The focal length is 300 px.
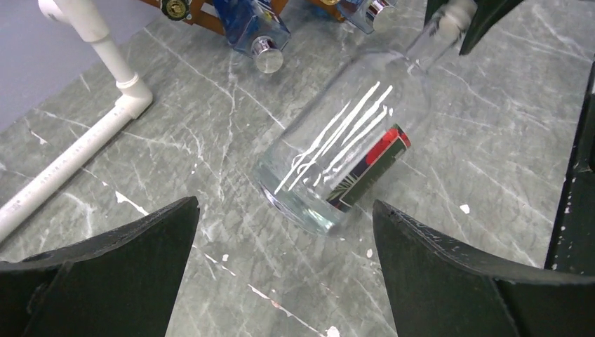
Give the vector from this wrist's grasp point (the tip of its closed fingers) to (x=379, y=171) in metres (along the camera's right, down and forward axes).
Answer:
(0.069, -0.016, 0.082)

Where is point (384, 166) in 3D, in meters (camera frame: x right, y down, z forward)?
(0.067, -0.003, 0.231)

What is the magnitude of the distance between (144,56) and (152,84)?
0.294 feet

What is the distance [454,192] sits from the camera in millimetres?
310

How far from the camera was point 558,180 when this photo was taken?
302mm

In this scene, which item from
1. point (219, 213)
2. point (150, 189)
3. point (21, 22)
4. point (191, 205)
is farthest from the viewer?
point (21, 22)

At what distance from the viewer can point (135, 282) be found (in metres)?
0.093

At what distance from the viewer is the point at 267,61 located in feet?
1.184

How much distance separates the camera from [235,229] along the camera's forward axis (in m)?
0.321

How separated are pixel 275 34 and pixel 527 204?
13.04 inches

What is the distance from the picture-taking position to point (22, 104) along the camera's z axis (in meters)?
0.481

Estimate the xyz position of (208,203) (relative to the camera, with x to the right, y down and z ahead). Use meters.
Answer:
(-0.100, 0.038, 0.343)

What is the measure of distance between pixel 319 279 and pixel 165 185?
21.6cm

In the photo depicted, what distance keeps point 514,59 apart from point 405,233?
432 millimetres

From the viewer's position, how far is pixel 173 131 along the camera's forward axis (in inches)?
16.45

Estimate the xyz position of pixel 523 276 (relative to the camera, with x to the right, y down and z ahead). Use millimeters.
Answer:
(46, 22, 61)

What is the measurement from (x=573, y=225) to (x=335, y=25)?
417 mm

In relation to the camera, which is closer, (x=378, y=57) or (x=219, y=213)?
(x=378, y=57)

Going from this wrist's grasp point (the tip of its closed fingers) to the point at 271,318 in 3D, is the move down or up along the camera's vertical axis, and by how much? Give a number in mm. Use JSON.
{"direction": "down", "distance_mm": 114}

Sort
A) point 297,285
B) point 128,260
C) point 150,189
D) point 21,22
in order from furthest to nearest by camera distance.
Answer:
point 21,22
point 150,189
point 297,285
point 128,260

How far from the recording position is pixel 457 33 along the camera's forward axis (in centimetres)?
24.4

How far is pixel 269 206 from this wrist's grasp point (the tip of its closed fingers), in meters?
0.185

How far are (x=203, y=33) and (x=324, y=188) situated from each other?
462mm

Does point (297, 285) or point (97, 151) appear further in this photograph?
point (97, 151)

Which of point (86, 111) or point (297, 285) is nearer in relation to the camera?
point (297, 285)

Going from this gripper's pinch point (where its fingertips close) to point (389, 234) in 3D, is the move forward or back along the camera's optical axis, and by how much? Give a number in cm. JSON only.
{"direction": "back", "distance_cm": 2.7}

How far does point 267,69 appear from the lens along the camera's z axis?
369 millimetres
